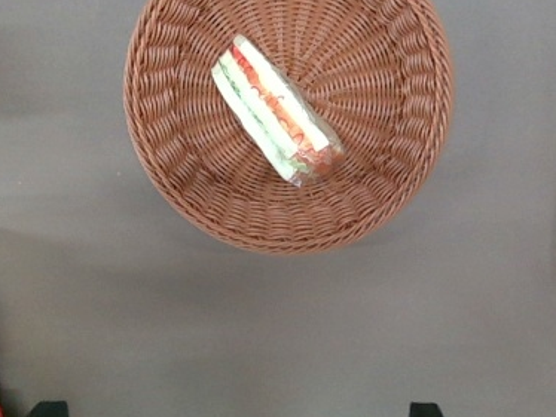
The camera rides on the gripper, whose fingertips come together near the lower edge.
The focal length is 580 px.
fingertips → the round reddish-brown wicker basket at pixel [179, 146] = 43.3 cm
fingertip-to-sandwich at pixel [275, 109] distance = 34.9 cm
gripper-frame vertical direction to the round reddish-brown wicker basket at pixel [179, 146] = up
